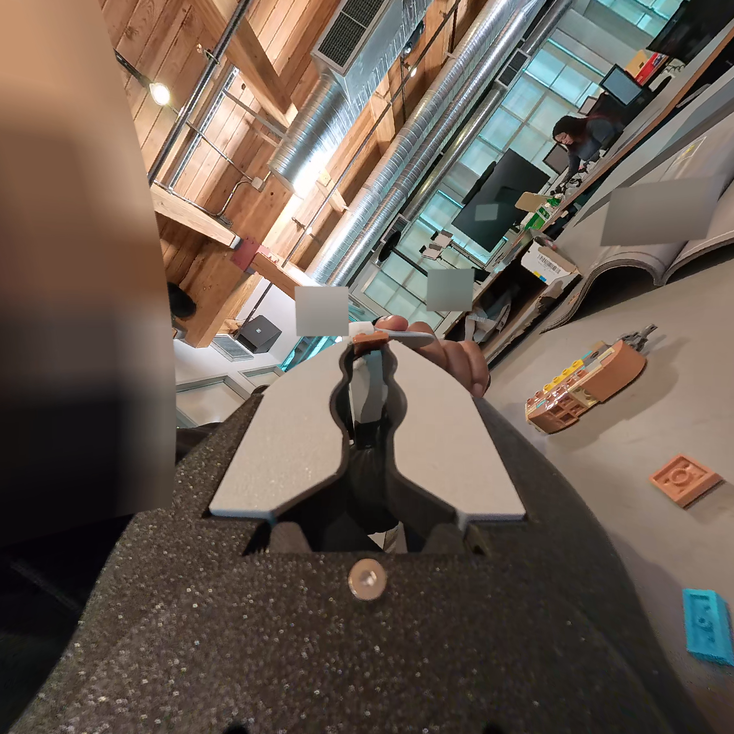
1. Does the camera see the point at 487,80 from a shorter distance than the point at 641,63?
Nope.
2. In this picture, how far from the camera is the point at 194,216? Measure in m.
Approximately 2.6 m.
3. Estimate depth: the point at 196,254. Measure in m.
Approximately 3.5 m.
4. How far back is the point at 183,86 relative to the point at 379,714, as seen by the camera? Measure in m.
Approximately 2.2 m.
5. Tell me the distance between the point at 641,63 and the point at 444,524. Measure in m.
Approximately 6.0 m.
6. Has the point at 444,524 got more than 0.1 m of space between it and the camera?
Nope.
